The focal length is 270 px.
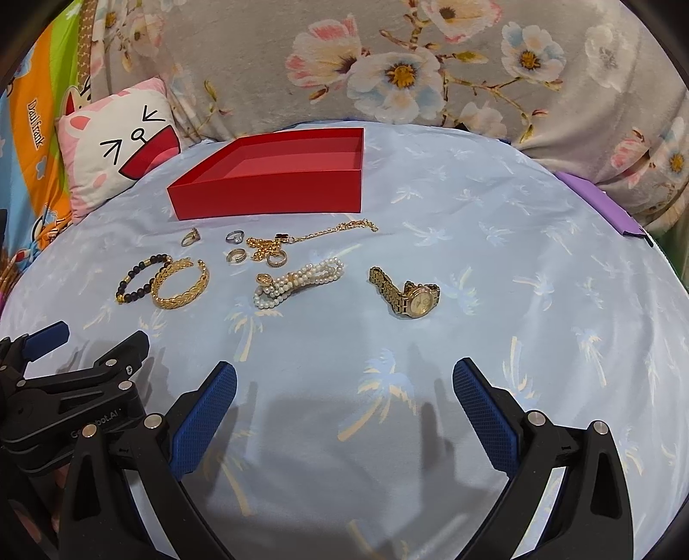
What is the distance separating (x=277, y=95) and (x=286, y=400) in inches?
26.29

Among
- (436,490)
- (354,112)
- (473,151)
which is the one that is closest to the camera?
(436,490)

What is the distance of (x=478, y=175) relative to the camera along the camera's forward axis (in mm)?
377

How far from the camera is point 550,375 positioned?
0.132 meters

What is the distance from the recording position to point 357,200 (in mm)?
268

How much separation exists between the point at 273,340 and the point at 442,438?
0.382ft

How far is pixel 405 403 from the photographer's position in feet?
0.433

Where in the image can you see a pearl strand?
(297, 280)

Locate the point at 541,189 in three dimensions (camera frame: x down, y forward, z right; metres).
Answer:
(-0.185, 0.369, 0.359)

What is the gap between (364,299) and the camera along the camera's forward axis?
18.8cm

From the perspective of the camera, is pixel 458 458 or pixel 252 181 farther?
pixel 252 181

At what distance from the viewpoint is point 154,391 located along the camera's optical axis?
132mm

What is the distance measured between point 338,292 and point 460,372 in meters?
0.110

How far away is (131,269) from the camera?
223 millimetres

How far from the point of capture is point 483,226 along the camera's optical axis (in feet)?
0.854

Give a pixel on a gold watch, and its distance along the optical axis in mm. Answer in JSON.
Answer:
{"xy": [407, 293], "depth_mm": 174}

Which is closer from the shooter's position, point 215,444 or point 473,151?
point 215,444

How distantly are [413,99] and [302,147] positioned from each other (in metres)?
0.299

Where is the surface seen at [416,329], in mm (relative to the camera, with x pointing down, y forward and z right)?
(26, 168, 45)

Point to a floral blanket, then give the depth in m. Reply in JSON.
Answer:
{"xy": [387, 64], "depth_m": 0.421}
